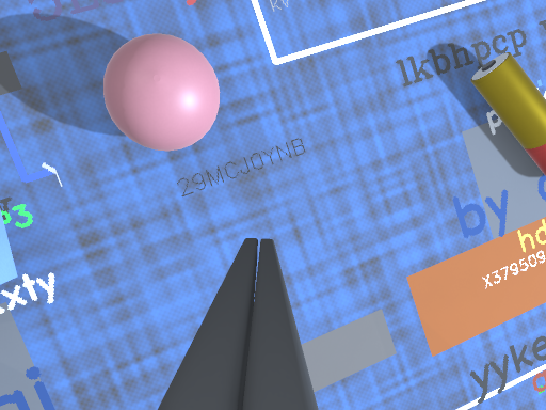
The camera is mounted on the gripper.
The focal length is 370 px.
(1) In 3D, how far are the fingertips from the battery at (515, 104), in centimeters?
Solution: 14.4
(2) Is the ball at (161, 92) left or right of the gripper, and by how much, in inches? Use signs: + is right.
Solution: -1.3
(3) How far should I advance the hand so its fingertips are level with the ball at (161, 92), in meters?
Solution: 0.043
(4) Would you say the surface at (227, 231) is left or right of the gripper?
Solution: left
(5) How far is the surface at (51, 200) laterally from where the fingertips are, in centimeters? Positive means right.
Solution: -8.5
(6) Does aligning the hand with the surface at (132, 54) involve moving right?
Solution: no
